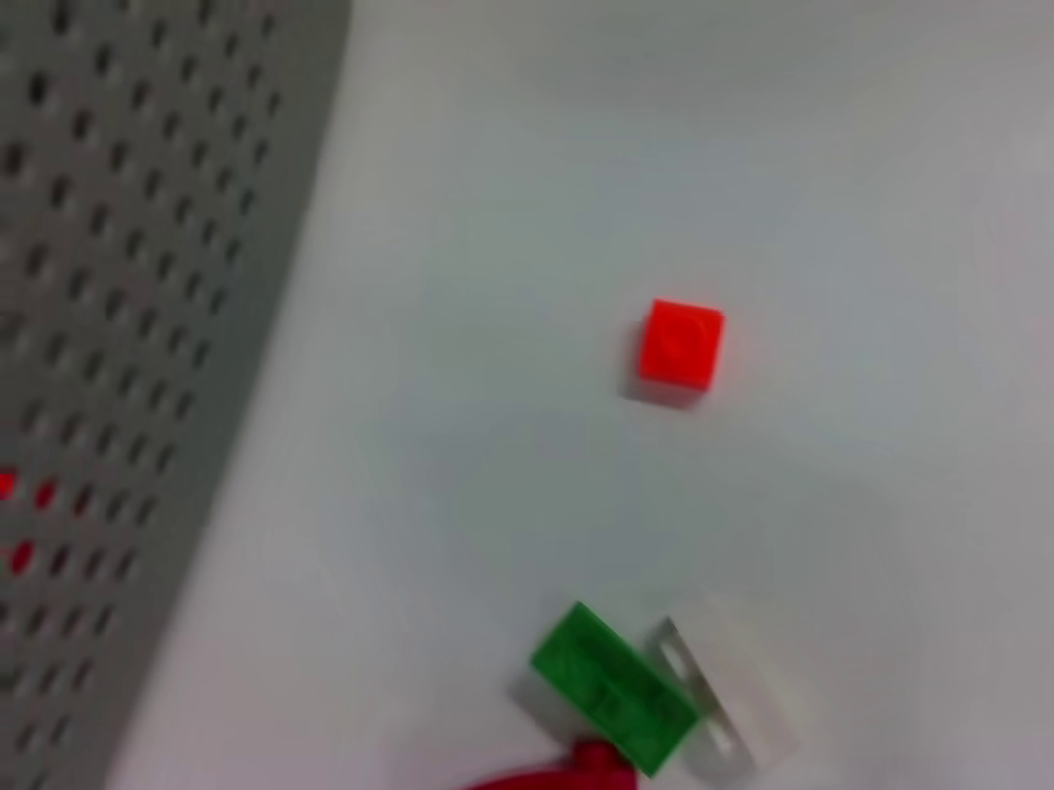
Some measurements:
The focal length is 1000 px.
Q1. From this photo, how wide is the red cube seen at 679,344? (in inches) Tell me briefly.
A1. Side to side, the width of the red cube seen at 679,344 is about 0.6 inches.

Q2. From this vantage point, how far off is the white block seen at 725,700? (in inches) Tell me briefly.
A2. From the lens, the white block seen at 725,700 is about 7.5 inches away.

Q3. For this image, determine the depth of the green block seen at 613,688. (in inches) Tell me briefly.
A3. From the lens, the green block seen at 613,688 is about 7.7 inches away.

